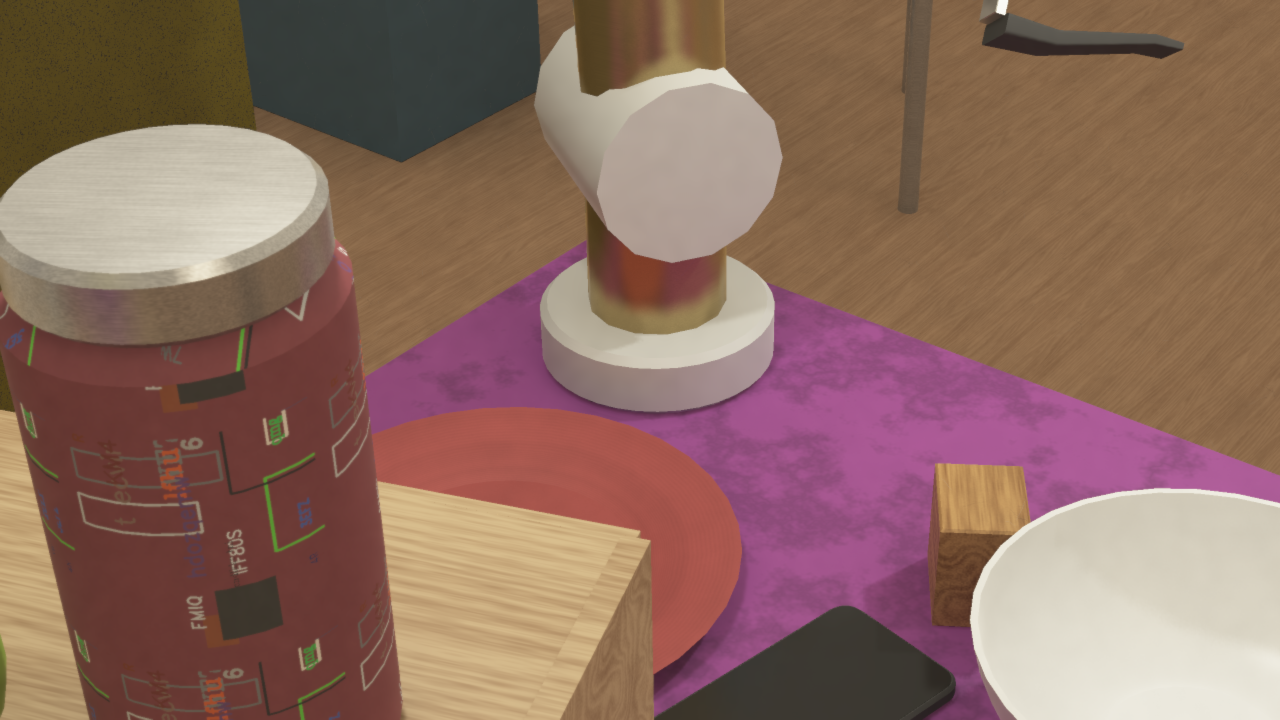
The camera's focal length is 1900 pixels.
[INFO] the jar near (199, 428) z distance from camera: 33.2 centimeters
[INFO] Distance (the point at (75, 707), the jar near (199, 428)): 12.3 centimeters
[INFO] distance from the block near (969, 531) to the point at (66, 685): 48.1 centimeters
[INFO] sensor-to-point at (640, 77) distance: 92.0 centimeters
